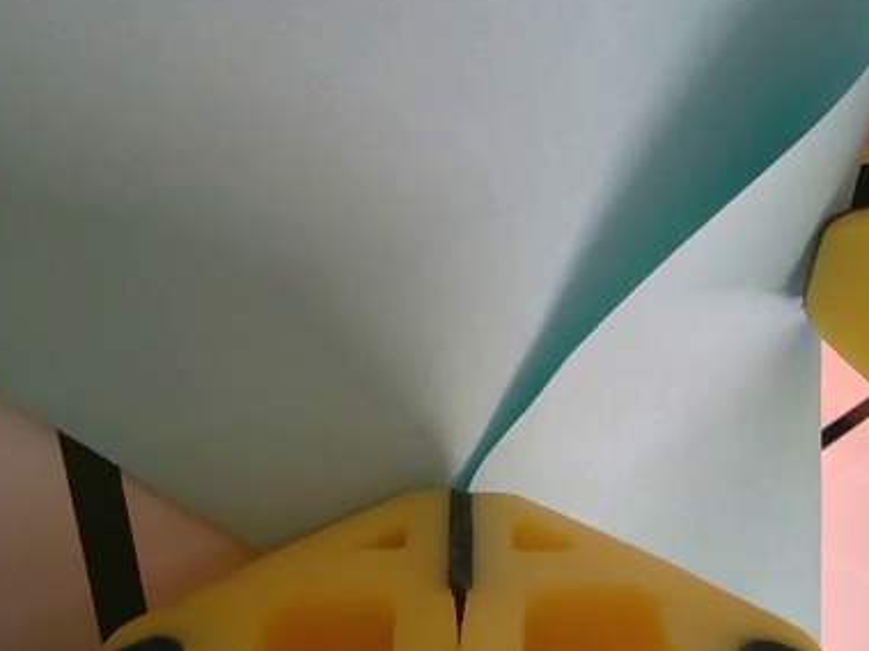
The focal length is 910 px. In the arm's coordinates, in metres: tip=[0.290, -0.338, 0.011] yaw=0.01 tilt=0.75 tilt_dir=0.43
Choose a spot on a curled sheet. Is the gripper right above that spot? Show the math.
Curled sheet: at (251, 42)
Where the gripper would land: (441, 527)
Gap right in the picture ≈ -0.020 m
Gap up in the picture ≈ 0.051 m
Picture right, in the arm's axes = (cos(yaw), sin(yaw)) = (cos(0.01), sin(0.01)) = (1.000, 0.010)
Picture up, in the arm's axes = (-sin(yaw), cos(yaw)) = (-0.010, 1.000)
Move = gap right × picture right + gap up × picture up = -0.020 × (1.000, 0.010) + 0.051 × (-0.010, 1.000) = (-0.021, 0.051) m
Goal = tip + move = (0.290, -0.338) + (-0.021, 0.051) = (0.269, -0.287) m
Distance to move = √((-0.021)² + 0.051²) = 0.055 m
Lined up (within 0.02 m)? 0.055 ≥ 0.02, so no
